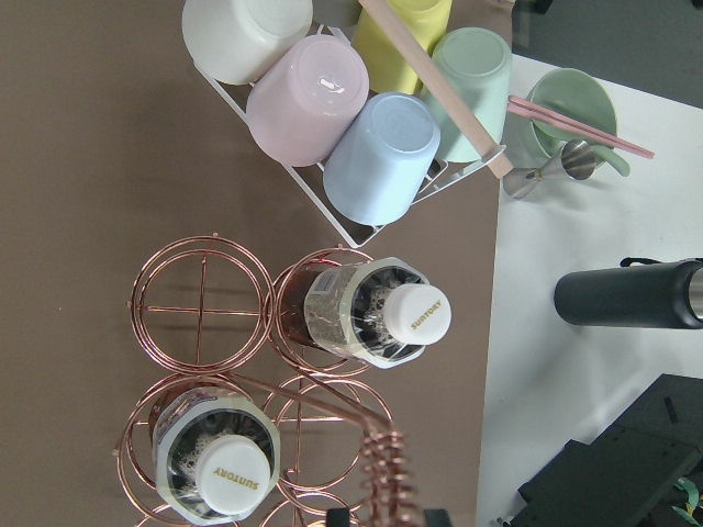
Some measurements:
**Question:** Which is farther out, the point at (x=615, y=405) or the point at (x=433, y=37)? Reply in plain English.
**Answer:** The point at (x=615, y=405) is deeper.

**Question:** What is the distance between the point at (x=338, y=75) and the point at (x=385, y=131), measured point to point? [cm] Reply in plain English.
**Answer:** Close to 4.6 centimetres.

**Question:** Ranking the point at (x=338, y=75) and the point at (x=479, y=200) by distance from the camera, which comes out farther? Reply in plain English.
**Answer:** The point at (x=479, y=200) is more distant.

